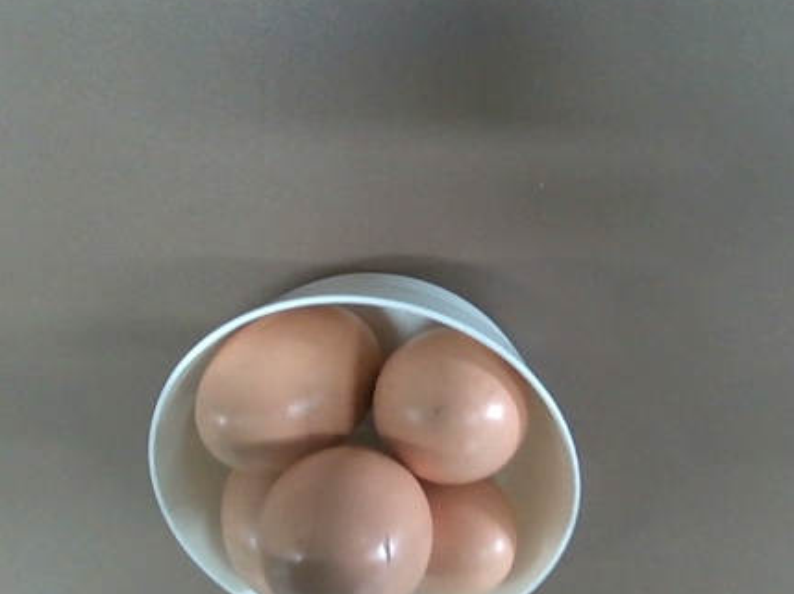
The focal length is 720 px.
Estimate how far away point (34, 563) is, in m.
0.287
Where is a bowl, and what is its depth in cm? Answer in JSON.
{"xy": [398, 306], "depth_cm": 18.7}
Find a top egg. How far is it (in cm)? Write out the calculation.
Location: (452, 406)
Edge pixels: (389, 361), (509, 457)
Size in pixels = sqrt((509 - 389)^2 + (457 - 361)^2) = 154 px
True size: about 4.1 cm
Depth = focal length * true size / size in pixels = 720 * 4.1 / 154 = 19.2 cm
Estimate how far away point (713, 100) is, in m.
0.187
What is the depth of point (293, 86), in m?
0.194
